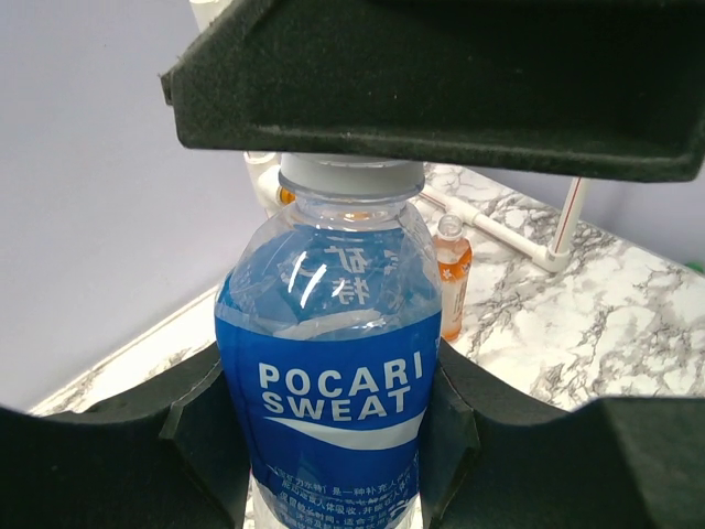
### Judging from the image, how far is the surface at column 66, row 246 from the surface at column 349, row 115?
Somewhere around 62.9 cm.

### Farther one, the surface at column 555, row 27 or the surface at column 66, row 246?
The surface at column 66, row 246 is more distant.

### As seen in the photo, which lies farther from the camera: the surface at column 154, row 53 or the surface at column 467, row 110?
Farther: the surface at column 154, row 53

### So how far is the surface at column 238, row 428 from the surface at column 154, row 53?
Looks like 56.6 cm.

### Which one's nearer, the surface at column 349, row 115 or the surface at column 238, row 428?
Going with the surface at column 349, row 115.

### Tell me how far into the scene the surface at column 41, row 315 sits, measured from the camera.
The surface at column 41, row 315 sits about 58.9 cm away.

